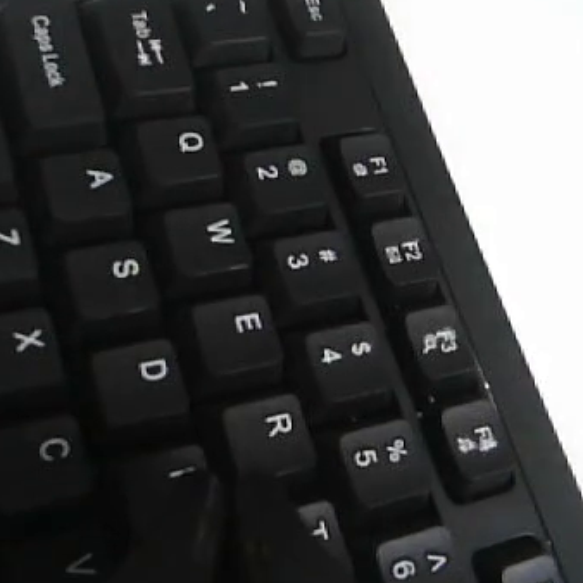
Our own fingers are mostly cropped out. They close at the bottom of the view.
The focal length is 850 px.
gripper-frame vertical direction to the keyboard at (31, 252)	up
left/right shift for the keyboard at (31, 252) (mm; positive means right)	-33
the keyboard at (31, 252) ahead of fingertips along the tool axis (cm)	4
